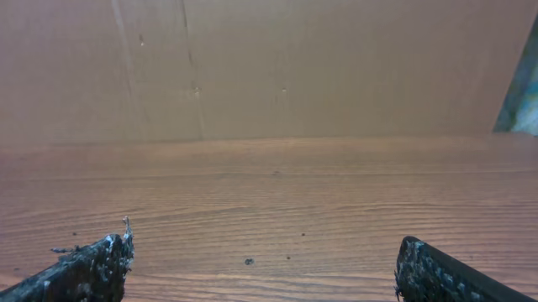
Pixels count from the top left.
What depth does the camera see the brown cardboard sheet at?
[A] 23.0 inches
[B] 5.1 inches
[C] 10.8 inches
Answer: [A] 23.0 inches
